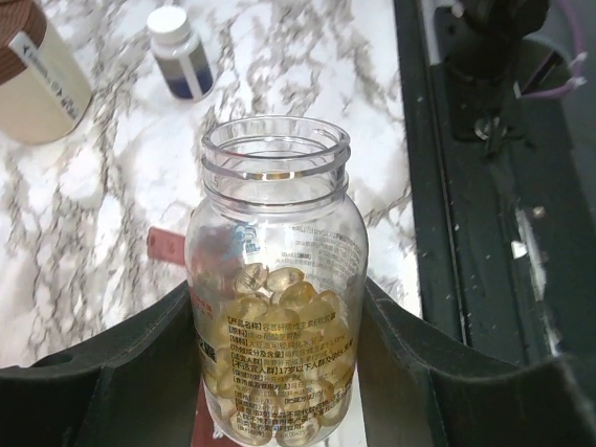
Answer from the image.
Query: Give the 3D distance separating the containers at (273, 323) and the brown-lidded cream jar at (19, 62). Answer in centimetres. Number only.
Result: 40.1
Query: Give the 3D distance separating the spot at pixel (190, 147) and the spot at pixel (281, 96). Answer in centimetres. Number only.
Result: 11.4
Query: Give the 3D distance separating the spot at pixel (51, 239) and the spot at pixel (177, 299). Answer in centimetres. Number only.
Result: 34.0
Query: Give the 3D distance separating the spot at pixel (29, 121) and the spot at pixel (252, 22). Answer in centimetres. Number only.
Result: 28.0
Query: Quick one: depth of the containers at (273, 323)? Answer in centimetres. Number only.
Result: 10.1
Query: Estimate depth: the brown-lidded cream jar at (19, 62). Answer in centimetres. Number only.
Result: 36.9
